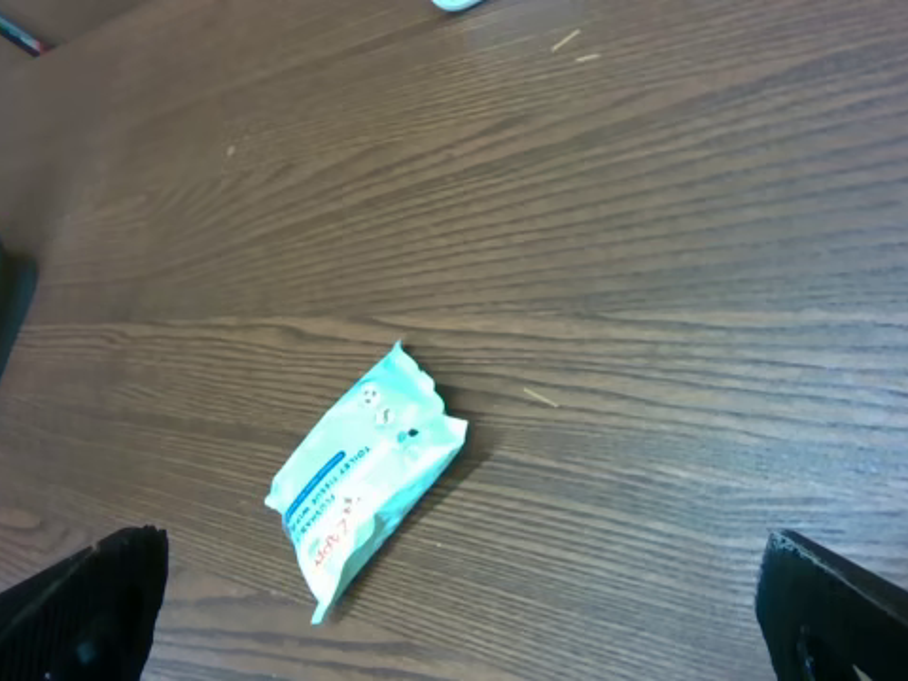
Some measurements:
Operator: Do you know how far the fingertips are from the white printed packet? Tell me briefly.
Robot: 209 mm away.
